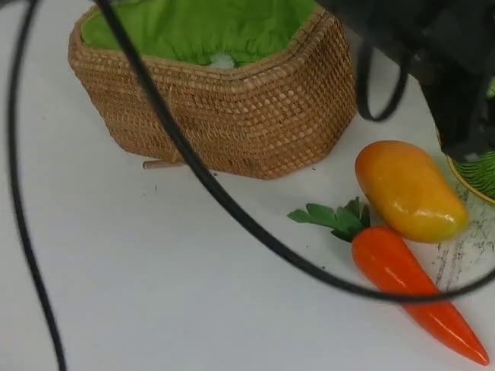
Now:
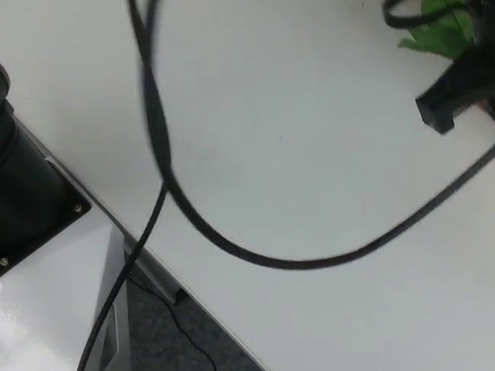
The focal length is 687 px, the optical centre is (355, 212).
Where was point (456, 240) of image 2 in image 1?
out of view
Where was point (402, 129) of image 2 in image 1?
[213, 302]
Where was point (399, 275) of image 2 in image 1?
out of view
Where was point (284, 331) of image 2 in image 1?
out of view
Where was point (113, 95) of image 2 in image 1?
out of view
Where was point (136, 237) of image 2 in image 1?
out of view
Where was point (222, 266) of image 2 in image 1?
out of view
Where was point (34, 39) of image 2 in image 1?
out of view
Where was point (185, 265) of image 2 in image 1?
out of view
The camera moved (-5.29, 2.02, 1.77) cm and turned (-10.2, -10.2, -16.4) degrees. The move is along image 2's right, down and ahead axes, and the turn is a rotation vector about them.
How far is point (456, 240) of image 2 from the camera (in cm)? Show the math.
Match in image 1: out of view, so can't triangulate
Depth ≈ 51.9 cm
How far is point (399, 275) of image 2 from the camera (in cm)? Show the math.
Match in image 1: out of view, so can't triangulate
Depth ≈ 51.1 cm
